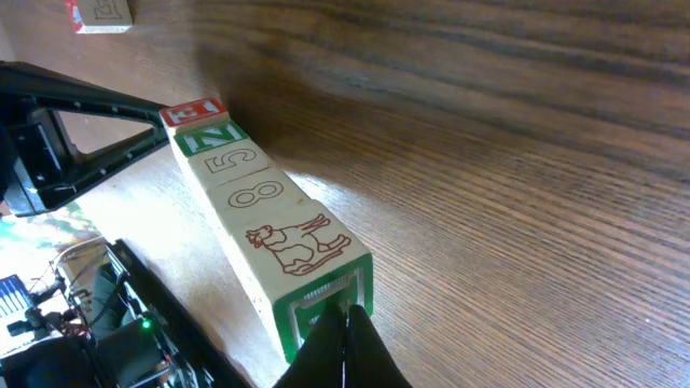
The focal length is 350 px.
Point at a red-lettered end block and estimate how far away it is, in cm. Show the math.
Position in the image: (188, 116)
Endpoints: (164, 122), (223, 107)
Size in pixels = √((223 − 164)² + (122 − 107)²) = 61 px
Physical size ≈ 2.9 cm
Depth = focal length × physical size / size in pixels = 350 × 2.9 / 61 = 16.6 cm
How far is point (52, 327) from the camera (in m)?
1.749
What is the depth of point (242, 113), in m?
0.190
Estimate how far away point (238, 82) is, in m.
0.183
